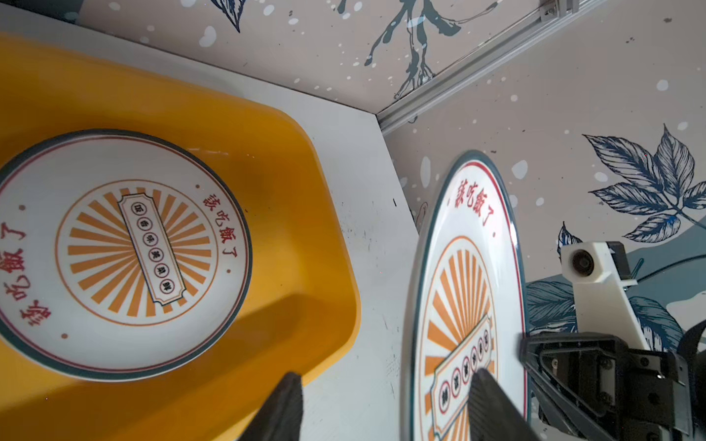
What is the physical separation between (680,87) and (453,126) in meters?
0.381

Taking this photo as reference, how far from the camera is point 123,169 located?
0.286 metres

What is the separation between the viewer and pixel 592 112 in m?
0.545

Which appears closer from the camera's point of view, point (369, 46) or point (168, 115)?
point (168, 115)

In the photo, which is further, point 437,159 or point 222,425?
point 437,159

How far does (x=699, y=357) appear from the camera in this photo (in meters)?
0.247

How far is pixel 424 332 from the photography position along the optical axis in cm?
12.7

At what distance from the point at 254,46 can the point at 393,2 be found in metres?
0.199

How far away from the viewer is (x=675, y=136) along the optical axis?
48.1 cm

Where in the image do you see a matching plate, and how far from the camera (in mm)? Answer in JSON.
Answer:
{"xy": [108, 254], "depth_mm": 262}

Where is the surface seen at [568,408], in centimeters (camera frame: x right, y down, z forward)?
(14.4, 11.6, 21.7)

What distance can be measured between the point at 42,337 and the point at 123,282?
0.052 m

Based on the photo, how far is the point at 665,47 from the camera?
476mm

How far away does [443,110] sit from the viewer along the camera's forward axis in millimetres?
711

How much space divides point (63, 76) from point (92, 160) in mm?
59

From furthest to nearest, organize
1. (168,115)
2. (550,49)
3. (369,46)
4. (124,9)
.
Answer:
(550,49)
(369,46)
(124,9)
(168,115)

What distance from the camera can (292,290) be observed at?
0.395 meters

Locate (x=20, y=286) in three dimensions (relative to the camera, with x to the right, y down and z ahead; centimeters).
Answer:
(-19.5, 3.5, 22.1)
